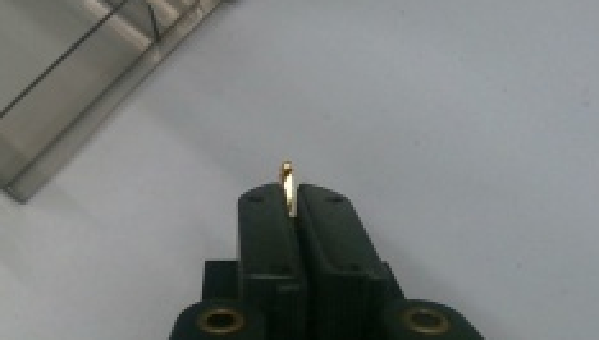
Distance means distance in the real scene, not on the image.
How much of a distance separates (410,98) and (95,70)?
98 millimetres

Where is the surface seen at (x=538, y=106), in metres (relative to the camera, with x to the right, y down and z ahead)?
(0.073, -0.019, 0.182)

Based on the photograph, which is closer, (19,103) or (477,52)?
(19,103)

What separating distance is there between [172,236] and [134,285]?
0.017 metres

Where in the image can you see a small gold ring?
[287, 187]

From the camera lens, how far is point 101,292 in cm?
14.4

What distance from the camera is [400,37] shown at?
18.6 centimetres

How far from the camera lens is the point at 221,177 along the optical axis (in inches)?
6.33

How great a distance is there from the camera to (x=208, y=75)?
0.173 m

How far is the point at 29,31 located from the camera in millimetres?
171

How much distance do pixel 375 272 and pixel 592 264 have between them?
0.114 metres

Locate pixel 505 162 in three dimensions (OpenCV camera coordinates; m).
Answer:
(0.060, -0.002, 0.174)

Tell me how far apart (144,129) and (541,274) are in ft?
0.395

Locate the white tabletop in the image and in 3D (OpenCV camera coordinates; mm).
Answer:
(520, 80), at (68, -28, 185)

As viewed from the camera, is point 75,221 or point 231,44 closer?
point 75,221

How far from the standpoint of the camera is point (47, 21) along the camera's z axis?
0.567ft

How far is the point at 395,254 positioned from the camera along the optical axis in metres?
0.159

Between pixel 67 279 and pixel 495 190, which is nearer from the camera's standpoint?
pixel 67 279

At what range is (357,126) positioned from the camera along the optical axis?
0.172 m
